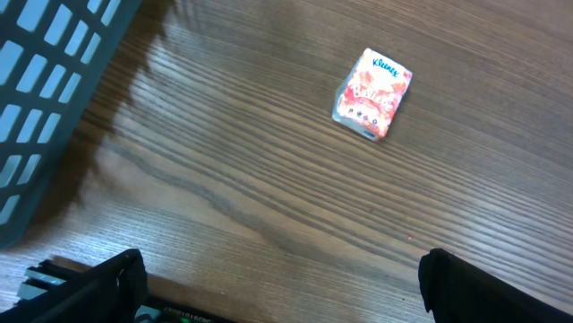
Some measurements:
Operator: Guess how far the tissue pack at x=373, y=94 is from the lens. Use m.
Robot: Maybe 0.277 meters.
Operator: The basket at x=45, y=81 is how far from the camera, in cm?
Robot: Roughly 20.3 centimeters from the viewpoint.
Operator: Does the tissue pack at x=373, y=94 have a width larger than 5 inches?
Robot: no
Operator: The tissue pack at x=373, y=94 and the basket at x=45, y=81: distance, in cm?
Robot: roughly 26.4 centimeters
